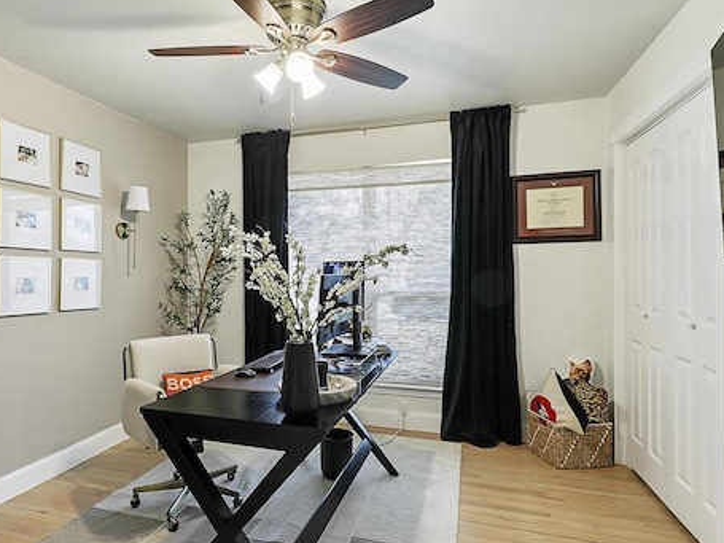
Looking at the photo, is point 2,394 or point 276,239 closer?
point 2,394

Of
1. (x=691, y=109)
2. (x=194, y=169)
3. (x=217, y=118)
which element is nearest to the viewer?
(x=691, y=109)

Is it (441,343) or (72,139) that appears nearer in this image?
(72,139)

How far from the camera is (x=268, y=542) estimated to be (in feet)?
7.65

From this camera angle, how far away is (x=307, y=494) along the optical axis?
2.83m

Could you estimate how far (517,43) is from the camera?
8.98ft

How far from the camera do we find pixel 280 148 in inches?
164

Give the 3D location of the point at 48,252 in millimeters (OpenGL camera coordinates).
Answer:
(-1991, 121, -2918)

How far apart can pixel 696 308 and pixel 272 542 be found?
229 cm

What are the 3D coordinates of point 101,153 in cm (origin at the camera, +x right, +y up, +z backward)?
(-190, 85, -337)

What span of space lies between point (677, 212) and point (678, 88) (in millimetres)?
608

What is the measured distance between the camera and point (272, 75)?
209 cm

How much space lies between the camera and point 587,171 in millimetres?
3731

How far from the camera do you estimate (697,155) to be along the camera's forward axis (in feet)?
8.03

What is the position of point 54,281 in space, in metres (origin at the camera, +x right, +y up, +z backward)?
(-1.98, -0.06, -2.97)

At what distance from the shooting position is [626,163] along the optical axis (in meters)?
3.39

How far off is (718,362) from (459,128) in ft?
7.61

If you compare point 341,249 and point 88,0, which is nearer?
point 88,0

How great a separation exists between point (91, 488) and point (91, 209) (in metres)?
1.82

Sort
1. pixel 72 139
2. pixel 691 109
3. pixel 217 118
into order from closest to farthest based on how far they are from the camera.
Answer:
1. pixel 691 109
2. pixel 72 139
3. pixel 217 118

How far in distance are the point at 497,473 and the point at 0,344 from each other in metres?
3.09

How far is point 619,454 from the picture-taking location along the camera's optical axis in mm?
3459

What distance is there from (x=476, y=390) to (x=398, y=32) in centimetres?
253
